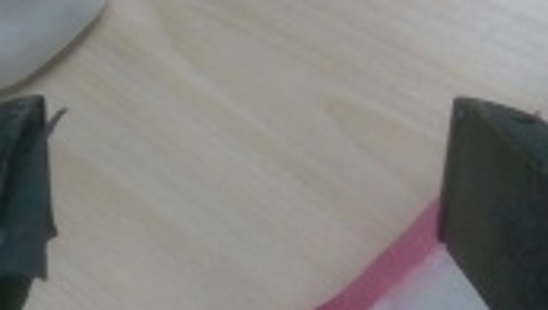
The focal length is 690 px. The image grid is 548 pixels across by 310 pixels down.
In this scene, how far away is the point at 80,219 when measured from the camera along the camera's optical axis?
19.3cm

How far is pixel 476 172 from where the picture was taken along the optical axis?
3.76 inches

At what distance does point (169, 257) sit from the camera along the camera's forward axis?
7.44 inches

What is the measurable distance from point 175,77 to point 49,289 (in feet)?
0.271

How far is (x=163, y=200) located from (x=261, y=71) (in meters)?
0.060

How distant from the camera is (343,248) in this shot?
0.196 m

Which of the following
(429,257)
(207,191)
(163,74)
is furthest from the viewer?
(163,74)

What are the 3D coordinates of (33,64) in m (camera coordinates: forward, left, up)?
(0.216, 0.079, 0.029)

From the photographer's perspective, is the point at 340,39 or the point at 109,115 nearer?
the point at 109,115

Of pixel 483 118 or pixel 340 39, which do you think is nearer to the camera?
pixel 483 118

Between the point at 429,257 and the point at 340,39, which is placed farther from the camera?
the point at 340,39

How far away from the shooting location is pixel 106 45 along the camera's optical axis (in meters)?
0.234

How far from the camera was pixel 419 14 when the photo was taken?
10.03 inches

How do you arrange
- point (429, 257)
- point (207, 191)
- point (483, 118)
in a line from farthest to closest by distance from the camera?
point (207, 191) → point (429, 257) → point (483, 118)

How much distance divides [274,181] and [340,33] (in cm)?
6.8

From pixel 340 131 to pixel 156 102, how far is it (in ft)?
0.194

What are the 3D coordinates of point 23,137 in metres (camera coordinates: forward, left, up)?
(0.088, 0.033, 0.002)

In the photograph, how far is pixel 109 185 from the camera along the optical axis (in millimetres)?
200

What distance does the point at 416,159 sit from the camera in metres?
0.216

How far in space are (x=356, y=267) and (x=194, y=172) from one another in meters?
0.054

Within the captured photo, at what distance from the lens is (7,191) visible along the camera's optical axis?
0.263 feet

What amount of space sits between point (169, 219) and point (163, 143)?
2.7 cm

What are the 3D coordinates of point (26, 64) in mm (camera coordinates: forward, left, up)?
(214, 80, 29)
